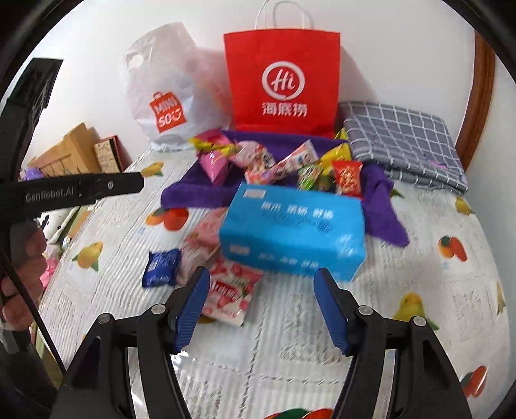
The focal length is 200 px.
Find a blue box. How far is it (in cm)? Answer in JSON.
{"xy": [280, 228], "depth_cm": 19.9}
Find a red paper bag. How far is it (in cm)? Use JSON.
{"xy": [283, 73], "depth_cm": 31.1}
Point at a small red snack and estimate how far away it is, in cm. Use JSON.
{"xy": [346, 172], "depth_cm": 29.3}
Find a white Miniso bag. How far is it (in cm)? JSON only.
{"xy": [174, 99], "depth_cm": 35.1}
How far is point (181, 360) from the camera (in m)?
0.157
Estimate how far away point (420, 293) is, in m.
0.184
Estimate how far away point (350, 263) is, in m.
0.186
